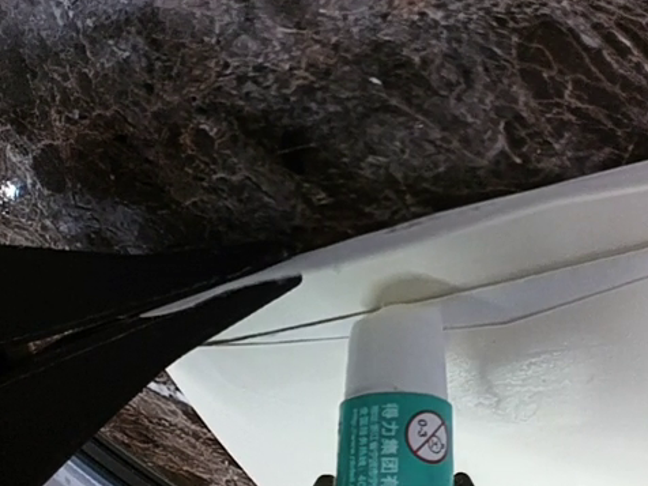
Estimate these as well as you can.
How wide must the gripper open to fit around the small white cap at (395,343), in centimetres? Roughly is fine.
Probably around 2 centimetres.
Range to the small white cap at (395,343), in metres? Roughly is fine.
The small white cap at (395,343) sits about 0.09 metres away.
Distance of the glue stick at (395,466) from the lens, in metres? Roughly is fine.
0.07 metres from the camera.
